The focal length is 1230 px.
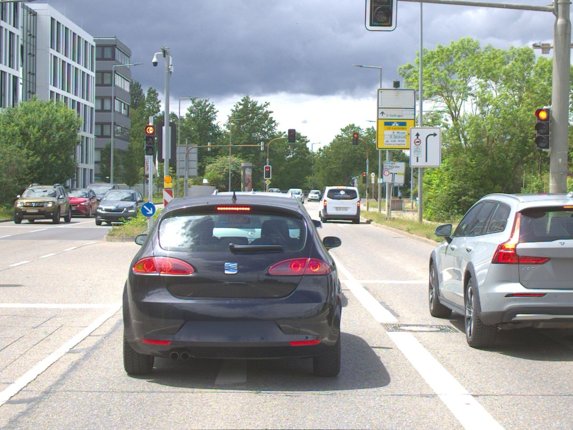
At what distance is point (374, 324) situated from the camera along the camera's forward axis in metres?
14.1

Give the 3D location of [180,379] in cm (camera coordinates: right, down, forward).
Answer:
(-84, 129, 969)

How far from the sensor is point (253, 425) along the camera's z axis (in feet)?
26.0

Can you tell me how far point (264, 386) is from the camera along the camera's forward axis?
9.45 m

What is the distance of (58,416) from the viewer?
813cm

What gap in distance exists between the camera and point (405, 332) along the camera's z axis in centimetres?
1323

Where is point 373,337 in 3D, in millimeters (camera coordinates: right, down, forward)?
(907, 1261, 12793)

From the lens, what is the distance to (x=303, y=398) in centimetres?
903

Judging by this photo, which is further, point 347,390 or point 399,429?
point 347,390

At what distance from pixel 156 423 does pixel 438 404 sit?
2.10 metres

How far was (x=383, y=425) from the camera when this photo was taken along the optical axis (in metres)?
8.00

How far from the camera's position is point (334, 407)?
345 inches

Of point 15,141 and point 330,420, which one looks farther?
point 15,141

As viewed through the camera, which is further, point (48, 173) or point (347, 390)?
point (48, 173)

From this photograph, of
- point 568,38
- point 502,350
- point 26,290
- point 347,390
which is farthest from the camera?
point 568,38

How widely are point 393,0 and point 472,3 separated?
1707 mm

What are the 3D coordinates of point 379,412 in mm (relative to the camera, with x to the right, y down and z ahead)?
(641, 1353, 8491)

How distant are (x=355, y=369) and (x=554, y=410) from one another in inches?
88.4

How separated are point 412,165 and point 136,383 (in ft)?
154

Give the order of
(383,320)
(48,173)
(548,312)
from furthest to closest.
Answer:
1. (48,173)
2. (383,320)
3. (548,312)

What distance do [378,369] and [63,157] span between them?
53735 mm

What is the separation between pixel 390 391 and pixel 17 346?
4102 millimetres

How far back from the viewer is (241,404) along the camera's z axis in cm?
869
